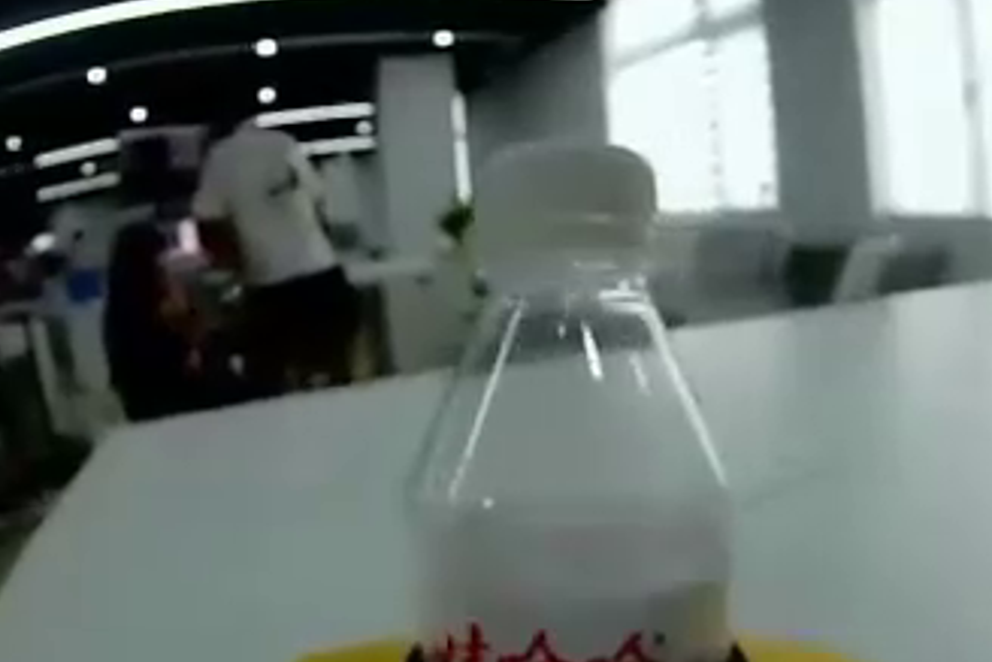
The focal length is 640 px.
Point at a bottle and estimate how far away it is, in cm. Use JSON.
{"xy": [567, 494], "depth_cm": 8.8}
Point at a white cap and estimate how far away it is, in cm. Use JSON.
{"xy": [554, 191], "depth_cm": 9.0}
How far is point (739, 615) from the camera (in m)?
0.350
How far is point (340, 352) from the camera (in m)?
2.561
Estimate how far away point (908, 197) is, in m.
2.479
